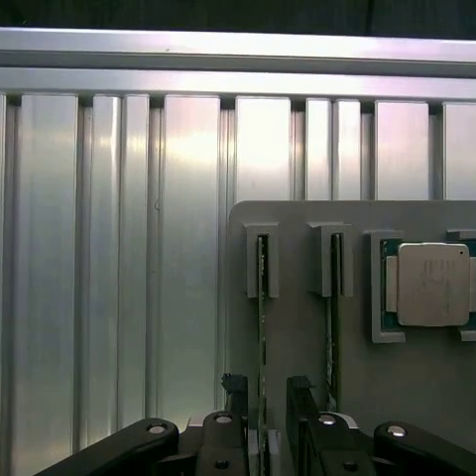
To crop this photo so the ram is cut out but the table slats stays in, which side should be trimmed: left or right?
Right.

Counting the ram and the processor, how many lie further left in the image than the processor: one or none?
One.

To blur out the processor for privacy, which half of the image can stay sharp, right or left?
Left.

